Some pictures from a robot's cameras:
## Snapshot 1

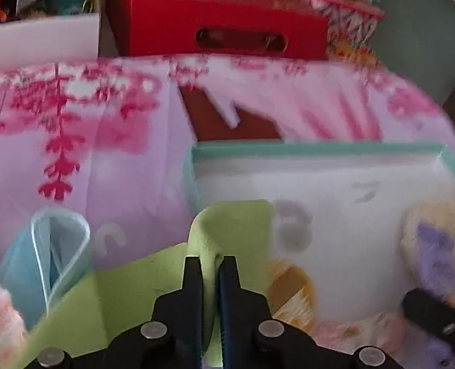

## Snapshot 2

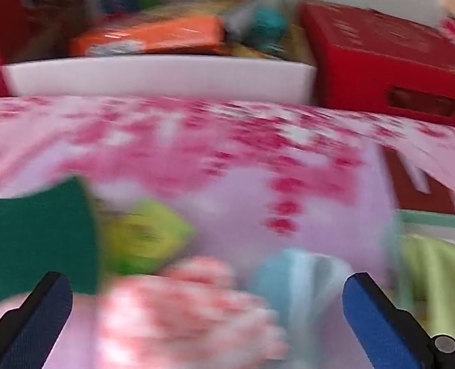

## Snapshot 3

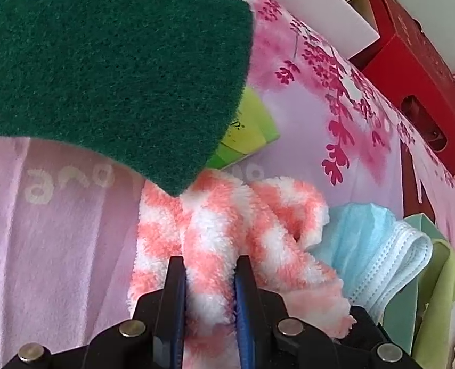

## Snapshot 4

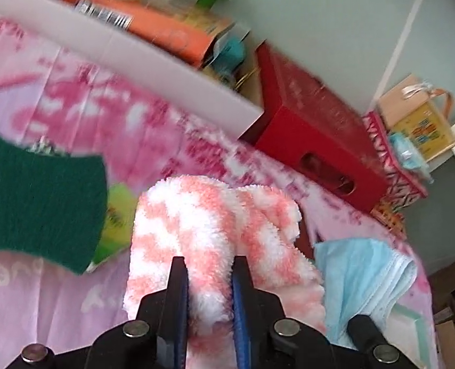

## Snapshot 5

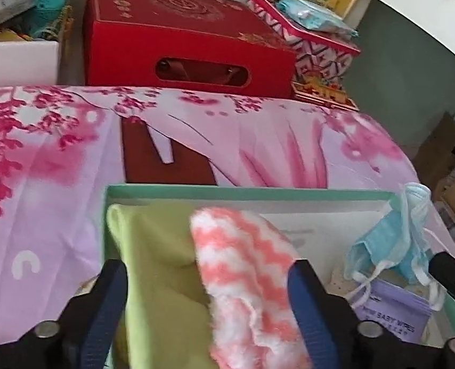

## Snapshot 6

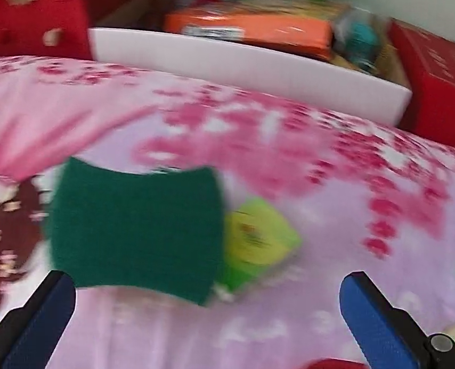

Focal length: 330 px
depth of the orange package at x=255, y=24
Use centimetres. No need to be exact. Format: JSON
{"answer_cm": 37}

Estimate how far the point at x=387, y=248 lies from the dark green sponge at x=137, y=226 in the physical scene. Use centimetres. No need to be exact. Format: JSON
{"answer_cm": 19}

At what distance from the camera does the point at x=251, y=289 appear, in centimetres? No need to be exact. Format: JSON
{"answer_cm": 21}

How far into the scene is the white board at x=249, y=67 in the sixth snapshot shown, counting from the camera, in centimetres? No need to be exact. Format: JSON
{"answer_cm": 37}

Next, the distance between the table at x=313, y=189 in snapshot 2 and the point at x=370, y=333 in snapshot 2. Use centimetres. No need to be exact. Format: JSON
{"answer_cm": 20}

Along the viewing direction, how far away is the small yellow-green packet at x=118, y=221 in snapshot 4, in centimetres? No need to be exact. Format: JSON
{"answer_cm": 24}

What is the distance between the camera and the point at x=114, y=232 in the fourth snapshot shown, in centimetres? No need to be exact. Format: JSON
{"answer_cm": 23}

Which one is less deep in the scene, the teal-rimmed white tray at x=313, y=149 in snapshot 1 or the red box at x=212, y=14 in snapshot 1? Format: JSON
{"answer": "teal-rimmed white tray"}

